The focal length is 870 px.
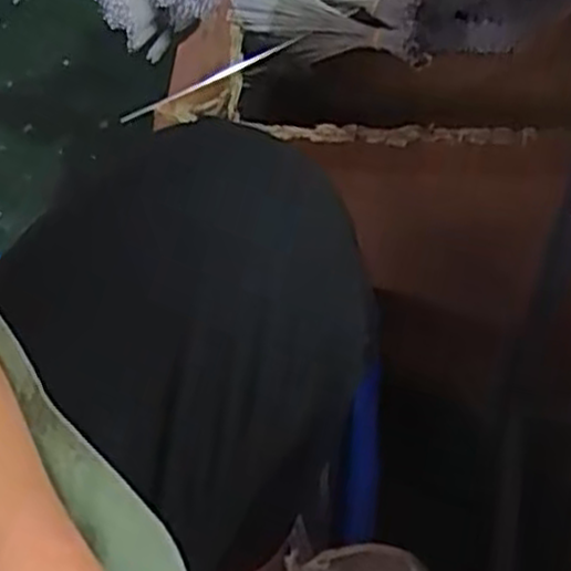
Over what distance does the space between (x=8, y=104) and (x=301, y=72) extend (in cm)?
68.4

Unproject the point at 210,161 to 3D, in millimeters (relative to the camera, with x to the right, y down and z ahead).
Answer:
(-111, -185, 1271)

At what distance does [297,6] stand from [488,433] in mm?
566

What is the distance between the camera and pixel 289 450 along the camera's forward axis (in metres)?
0.364

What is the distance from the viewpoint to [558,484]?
108.7 cm

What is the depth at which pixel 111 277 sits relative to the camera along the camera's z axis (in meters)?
1.354

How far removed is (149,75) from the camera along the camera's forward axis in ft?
4.525

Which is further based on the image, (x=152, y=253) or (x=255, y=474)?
(x=152, y=253)

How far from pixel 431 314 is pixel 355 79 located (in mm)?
270

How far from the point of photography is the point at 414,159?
76.3cm

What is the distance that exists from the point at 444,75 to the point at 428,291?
287mm

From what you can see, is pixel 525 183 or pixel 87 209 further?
pixel 87 209

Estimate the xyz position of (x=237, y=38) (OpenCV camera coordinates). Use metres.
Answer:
(-0.049, -0.257, 0.879)

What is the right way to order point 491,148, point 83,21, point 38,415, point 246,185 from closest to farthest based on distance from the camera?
point 38,415
point 491,148
point 246,185
point 83,21

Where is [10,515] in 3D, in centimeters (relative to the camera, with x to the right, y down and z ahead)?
(-9.0, 7.4, 28.6)

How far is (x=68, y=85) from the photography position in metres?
1.459

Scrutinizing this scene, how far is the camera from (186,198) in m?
1.303

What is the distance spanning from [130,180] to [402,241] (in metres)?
0.593

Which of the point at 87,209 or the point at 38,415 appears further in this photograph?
the point at 87,209

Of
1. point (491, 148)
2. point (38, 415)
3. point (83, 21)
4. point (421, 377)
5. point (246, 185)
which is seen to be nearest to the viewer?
point (38, 415)

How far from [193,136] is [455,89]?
1.327 feet

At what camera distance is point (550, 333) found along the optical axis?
3.113ft

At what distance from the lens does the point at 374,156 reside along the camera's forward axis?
765mm
